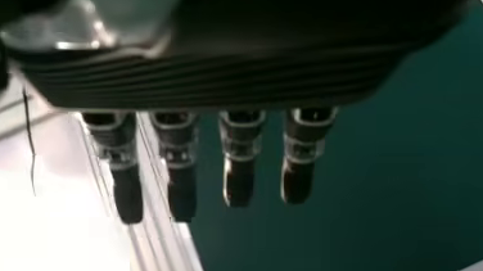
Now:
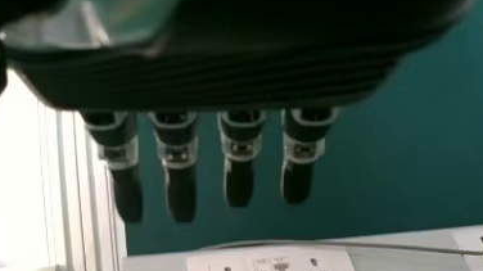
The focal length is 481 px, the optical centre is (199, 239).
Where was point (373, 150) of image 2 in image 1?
[432, 192]
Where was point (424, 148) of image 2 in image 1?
[477, 174]
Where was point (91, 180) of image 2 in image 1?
out of view
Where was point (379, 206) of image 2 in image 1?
[454, 241]
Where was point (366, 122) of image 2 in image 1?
[417, 168]
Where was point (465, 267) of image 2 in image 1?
out of view
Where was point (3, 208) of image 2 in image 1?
out of view
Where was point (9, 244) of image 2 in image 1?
out of view
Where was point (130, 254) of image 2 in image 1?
out of view
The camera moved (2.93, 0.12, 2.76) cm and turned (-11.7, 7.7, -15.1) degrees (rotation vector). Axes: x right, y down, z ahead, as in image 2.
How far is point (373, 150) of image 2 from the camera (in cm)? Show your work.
Match in image 1: (432, 192)
Lens distortion: too large to triangulate
Depth by eye ≈ 68.8 cm
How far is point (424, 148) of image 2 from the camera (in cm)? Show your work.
Match in image 1: (477, 174)
Lens distortion: too large to triangulate
Depth by eye ≈ 68.7 cm
